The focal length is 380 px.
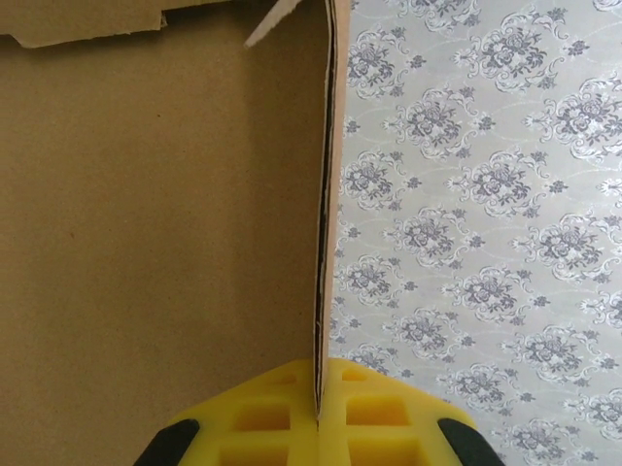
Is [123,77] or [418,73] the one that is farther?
[418,73]

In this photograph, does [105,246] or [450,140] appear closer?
[105,246]

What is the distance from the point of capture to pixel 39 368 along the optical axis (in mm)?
173

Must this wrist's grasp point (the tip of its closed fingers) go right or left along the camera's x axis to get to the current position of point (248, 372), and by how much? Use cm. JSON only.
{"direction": "left", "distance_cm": 2.4}

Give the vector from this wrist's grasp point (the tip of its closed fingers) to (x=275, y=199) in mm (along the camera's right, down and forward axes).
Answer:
(-13, -47, 33)

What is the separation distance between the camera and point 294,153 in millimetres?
122

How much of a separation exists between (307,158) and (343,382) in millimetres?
70

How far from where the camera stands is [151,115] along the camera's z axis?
0.441 ft

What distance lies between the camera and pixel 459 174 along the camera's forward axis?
0.38 m

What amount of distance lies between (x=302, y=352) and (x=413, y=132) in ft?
1.01

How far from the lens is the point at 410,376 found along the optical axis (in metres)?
0.46

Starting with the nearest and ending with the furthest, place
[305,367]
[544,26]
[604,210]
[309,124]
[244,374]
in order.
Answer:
[305,367] < [309,124] < [244,374] < [544,26] < [604,210]

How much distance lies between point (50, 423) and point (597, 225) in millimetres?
430

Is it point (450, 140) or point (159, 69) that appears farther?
point (450, 140)

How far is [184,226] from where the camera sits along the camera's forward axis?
0.14 meters

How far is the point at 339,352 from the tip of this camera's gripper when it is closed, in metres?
0.41

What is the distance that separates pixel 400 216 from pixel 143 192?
1.017 ft

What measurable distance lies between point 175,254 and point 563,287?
1.237ft

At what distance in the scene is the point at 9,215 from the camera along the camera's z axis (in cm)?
16.0

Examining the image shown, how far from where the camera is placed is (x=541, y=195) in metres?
0.35

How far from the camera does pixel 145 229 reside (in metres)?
0.14

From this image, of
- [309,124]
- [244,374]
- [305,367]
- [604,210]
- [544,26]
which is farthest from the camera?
[604,210]

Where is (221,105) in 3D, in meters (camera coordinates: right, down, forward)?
(-0.031, -0.043, 0.127)

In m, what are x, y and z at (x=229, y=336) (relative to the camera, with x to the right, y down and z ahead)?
(-0.030, 0.038, 0.140)

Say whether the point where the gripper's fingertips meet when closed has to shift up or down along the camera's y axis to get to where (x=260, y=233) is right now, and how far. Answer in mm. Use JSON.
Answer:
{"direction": "up", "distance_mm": 35}

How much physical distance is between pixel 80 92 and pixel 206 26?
5.7 cm

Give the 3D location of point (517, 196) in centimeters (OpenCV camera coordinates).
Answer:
(19.6, -3.5, 36.1)
